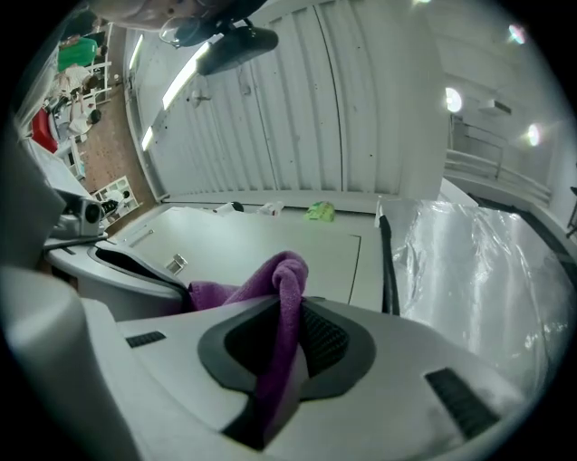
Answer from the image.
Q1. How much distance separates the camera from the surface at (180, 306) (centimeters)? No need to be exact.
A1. 8cm.

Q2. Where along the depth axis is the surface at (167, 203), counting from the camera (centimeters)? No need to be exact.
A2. 320cm.

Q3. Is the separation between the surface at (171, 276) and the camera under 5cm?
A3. No.

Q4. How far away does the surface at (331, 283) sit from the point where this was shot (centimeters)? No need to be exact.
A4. 13cm.

